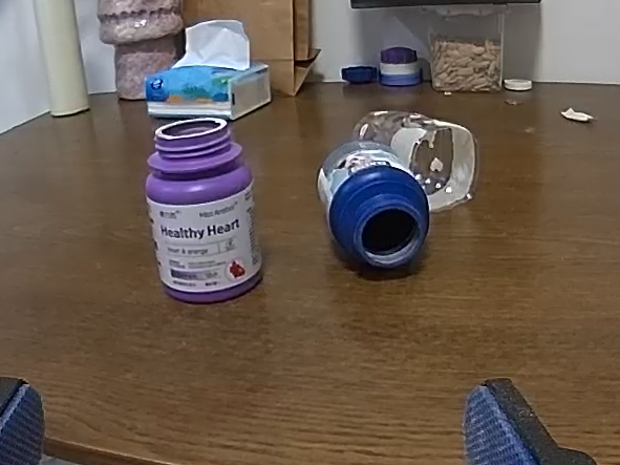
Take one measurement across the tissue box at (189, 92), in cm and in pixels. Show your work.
True size ≈ 16.5 cm
Opposite edges: (145, 94), (270, 89)
Size in pixels = sqrt((270 - 145)^2 + (94 - 89)^2) = 125 px
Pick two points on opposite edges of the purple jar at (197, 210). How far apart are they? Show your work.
True size ≈ 6.0 cm
Opposite edges: (150, 216), (253, 204)
Size in pixels = sqrt((253 - 150)^2 + (216 - 204)^2) = 104 px
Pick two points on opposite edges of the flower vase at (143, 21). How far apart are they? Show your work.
True size ≈ 12.6 cm
Opposite edges: (100, 26), (180, 17)
Size in pixels = sqrt((180 - 100)^2 + (26 - 17)^2) = 81 px
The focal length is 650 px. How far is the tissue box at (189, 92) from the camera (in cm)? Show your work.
Distance from the camera = focal length * true size / size in pixels = 650 * 16.5 / 125 = 85.8 cm
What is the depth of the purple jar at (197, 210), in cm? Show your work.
Distance from the camera = focal length * true size / size in pixels = 650 * 6.0 / 104 = 37.5 cm
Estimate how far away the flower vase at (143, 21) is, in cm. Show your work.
Distance from the camera = focal length * true size / size in pixels = 650 * 12.6 / 81 = 101.1 cm
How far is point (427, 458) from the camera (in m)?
0.243
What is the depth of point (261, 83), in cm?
84.6
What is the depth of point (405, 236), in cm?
38.0
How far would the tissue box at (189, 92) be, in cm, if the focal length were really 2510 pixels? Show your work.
Distance from the camera = focal length * true size / size in pixels = 2510 * 16.5 / 125 = 331.3 cm
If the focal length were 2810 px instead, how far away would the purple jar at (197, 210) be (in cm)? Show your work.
Distance from the camera = focal length * true size / size in pixels = 2810 * 6.0 / 104 = 162.1 cm
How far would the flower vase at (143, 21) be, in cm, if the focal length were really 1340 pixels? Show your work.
Distance from the camera = focal length * true size / size in pixels = 1340 * 12.6 / 81 = 208.4 cm
